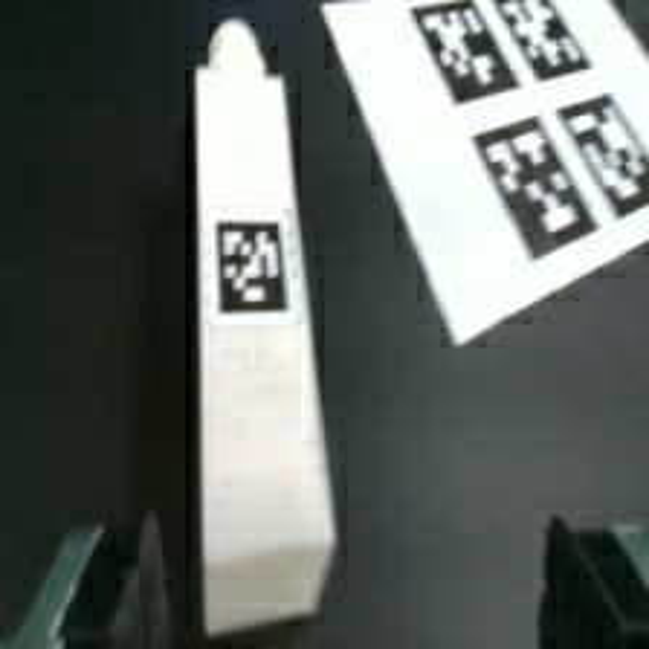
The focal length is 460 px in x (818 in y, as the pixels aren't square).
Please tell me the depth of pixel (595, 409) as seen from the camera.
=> Approximately 0.186 m.
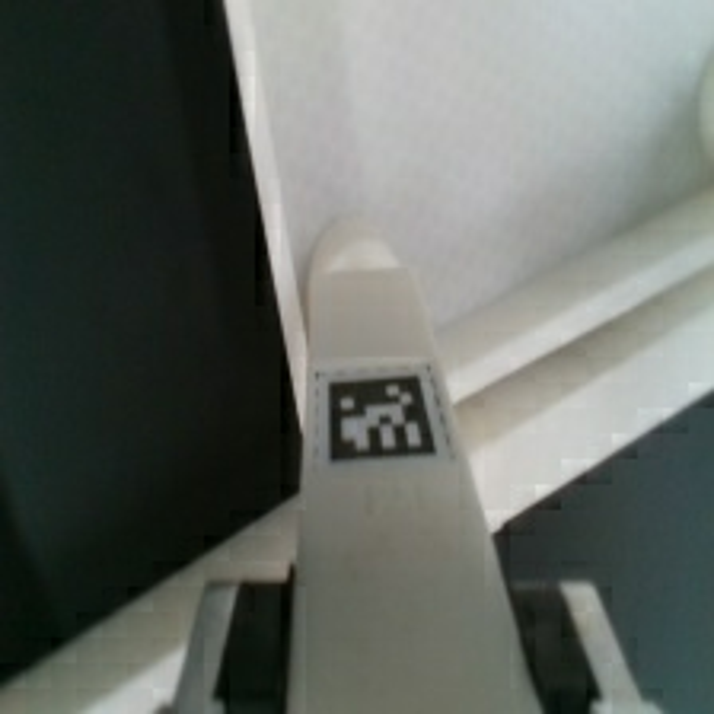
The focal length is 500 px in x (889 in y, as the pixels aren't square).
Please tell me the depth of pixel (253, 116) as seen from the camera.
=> Approximately 0.148 m.
